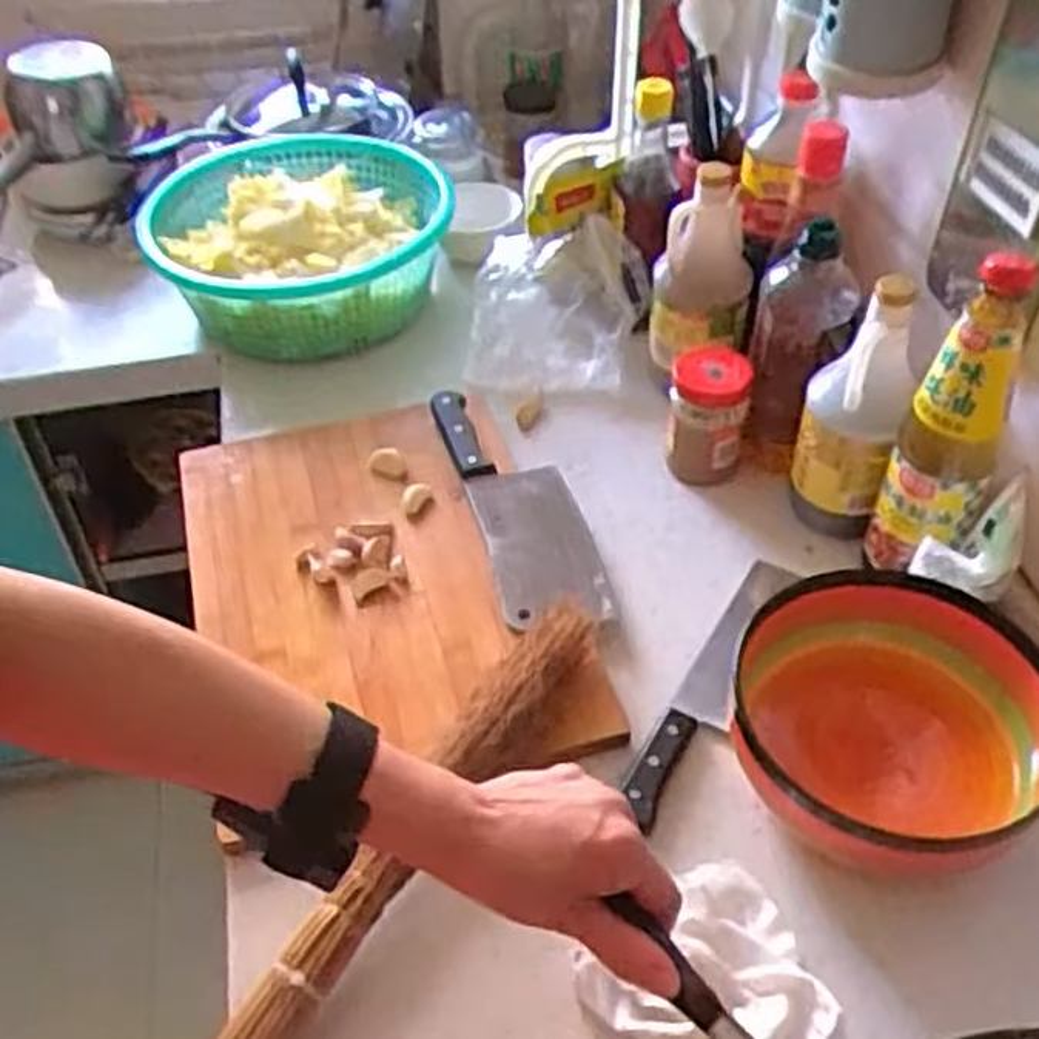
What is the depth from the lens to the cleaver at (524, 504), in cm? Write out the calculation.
Edge pixels: (442, 390), (525, 630)
Real size parallel to the image plane ~ 20.9 cm
Apparent size = sqrt((525 - 442)**2 + (630 - 390)**2) = 254 px
Focal length ~ 1040 px
Depth = focal length * real size / apparent size = 1040 * 20.9 / 254 = 85.6 cm
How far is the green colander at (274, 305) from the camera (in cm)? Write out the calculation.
Edge pixels: (133, 225), (450, 225)
Real size parallel to the image plane ~ 33.2 cm
Apparent size = 450 - 133 = 317 px
Depth = focal length * real size / apparent size = 1040 * 33.2 / 317 = 108.9 cm
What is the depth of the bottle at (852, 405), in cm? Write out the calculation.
Edge pixels: (903, 273), (813, 529)
Real size parallel to the image plane ~ 20.9 cm
Apparent size = sqrt((903 - 813)**2 + (529 - 273)**2) = 271 px
Depth = focal length * real size / apparent size = 1040 * 20.9 / 271 = 80.2 cm
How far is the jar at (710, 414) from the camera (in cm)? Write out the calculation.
Edge pixels: (715, 343), (700, 486)
Real size parallel to the image plane ~ 12.5 cm
Apparent size = sqrt((715 - 700)**2 + (486 - 343)**2) = 144 px
Depth = focal length * real size / apparent size = 1040 * 12.5 / 144 = 90.3 cm
